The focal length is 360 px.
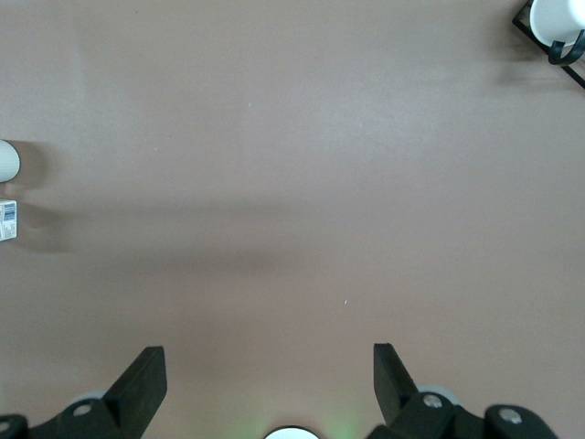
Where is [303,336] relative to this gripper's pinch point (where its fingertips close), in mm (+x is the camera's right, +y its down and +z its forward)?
(28, 161, 515)

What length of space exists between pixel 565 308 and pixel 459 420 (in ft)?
2.335

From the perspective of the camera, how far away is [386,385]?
5.06 inches

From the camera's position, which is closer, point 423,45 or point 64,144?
point 423,45

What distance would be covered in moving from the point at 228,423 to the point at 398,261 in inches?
18.99

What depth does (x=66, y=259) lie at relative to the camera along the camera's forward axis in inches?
26.55

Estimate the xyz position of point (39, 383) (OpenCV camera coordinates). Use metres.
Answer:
(-0.530, 0.338, 0.728)

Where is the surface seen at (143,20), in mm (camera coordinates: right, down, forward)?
(-253, -336, 588)

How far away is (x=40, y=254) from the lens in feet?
2.213

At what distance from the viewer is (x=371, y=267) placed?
25.47 inches

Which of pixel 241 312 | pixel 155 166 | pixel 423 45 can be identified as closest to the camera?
pixel 423 45

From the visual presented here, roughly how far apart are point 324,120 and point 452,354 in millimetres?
498

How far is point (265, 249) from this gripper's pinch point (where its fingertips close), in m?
0.489

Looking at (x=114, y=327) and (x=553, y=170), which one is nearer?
(x=553, y=170)

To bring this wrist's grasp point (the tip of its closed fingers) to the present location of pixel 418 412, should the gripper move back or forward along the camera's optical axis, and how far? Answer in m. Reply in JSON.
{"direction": "back", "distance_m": 0.064}

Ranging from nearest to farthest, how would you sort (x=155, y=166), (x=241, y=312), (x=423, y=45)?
(x=423, y=45)
(x=155, y=166)
(x=241, y=312)

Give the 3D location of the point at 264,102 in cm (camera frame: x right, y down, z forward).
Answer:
(-5.1, -20.1, 60.3)

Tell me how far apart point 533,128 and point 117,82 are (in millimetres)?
714

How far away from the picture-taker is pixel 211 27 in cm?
58.5

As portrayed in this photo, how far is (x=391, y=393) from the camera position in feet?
0.399

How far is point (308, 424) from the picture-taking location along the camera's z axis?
714 millimetres

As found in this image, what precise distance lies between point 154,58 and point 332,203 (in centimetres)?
39.5

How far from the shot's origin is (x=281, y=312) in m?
0.673

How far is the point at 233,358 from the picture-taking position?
69.5 cm

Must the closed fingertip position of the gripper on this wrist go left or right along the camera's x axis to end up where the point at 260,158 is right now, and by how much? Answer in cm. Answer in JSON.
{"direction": "left", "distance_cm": 5.0}

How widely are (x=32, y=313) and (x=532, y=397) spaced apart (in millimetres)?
994
